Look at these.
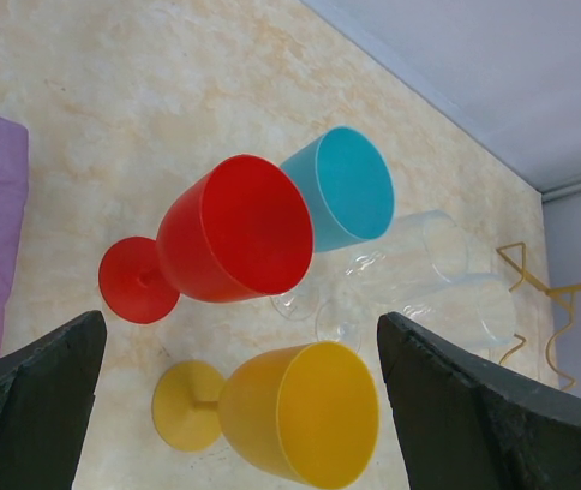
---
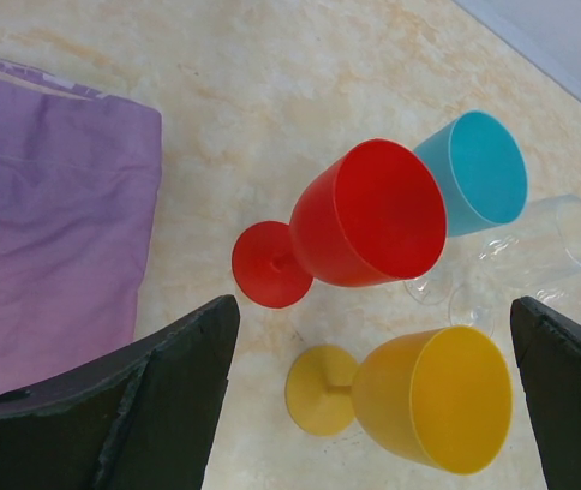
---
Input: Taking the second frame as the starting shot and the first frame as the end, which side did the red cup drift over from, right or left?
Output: right
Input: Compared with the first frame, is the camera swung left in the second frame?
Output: yes
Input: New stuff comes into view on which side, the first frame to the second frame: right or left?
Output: left
